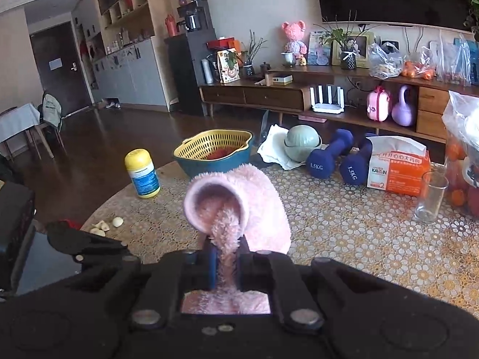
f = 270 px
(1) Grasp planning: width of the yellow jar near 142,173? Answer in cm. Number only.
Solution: 6.3
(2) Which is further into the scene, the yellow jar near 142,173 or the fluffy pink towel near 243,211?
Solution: yellow jar
